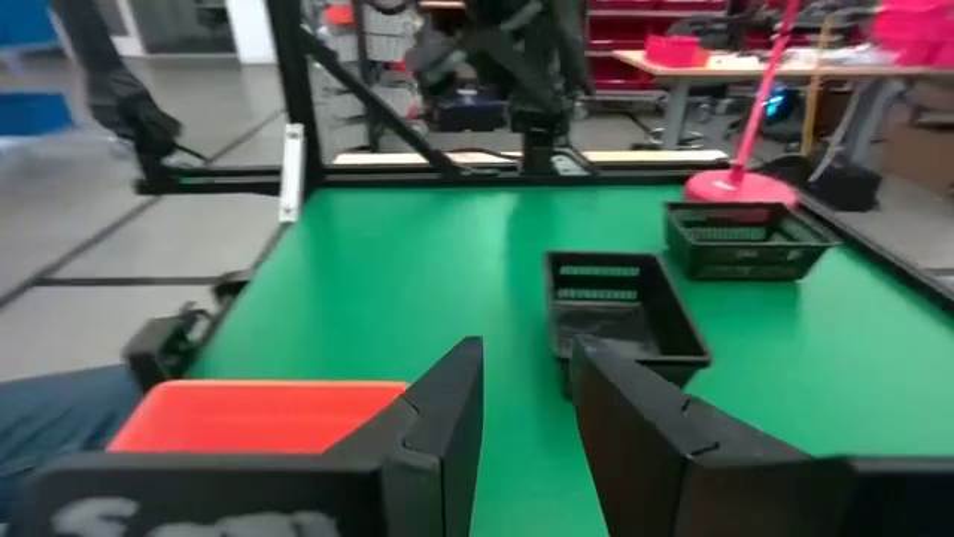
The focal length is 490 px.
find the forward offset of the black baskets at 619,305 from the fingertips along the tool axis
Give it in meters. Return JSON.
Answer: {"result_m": 0.341}
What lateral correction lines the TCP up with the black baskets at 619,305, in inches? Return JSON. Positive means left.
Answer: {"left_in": -5.1}
